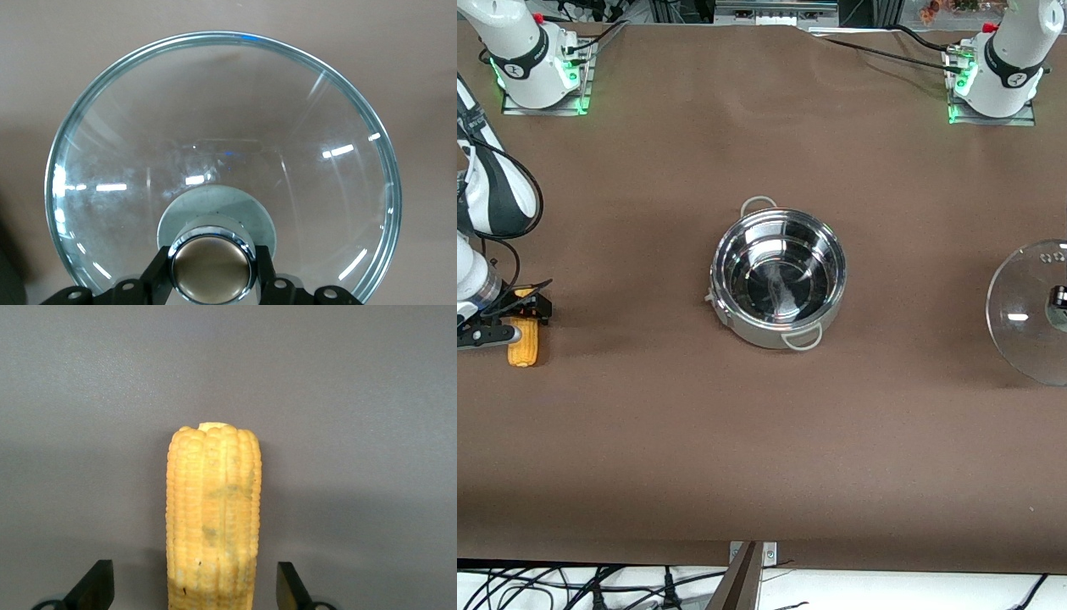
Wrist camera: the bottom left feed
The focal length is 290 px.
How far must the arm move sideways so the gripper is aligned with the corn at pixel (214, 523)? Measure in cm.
right by 0.9cm

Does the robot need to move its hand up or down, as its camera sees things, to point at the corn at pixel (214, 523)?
up

